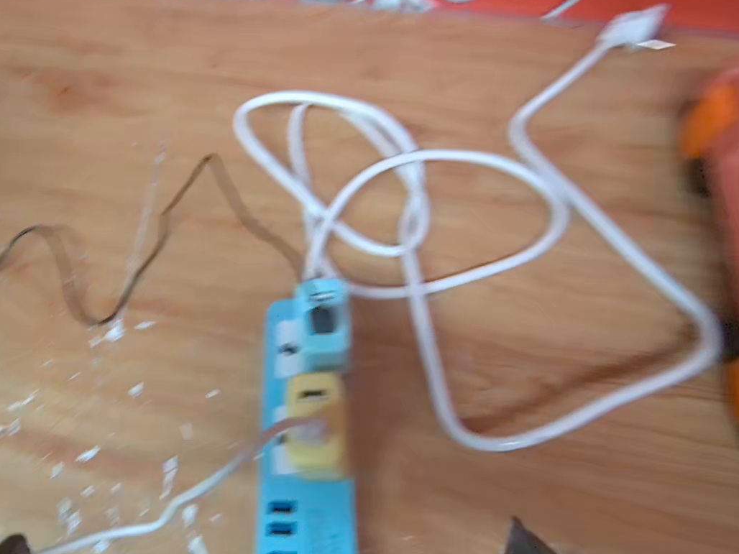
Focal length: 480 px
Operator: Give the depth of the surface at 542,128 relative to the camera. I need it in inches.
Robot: 17.1 in
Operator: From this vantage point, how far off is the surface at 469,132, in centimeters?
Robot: 42.5 cm
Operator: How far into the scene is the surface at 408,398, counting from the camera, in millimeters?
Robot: 310 mm
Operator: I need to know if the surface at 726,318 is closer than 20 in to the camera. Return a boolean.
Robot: true
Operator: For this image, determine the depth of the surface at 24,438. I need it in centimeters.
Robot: 26.4 cm
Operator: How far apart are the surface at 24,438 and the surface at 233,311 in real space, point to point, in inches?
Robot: 6.0 in
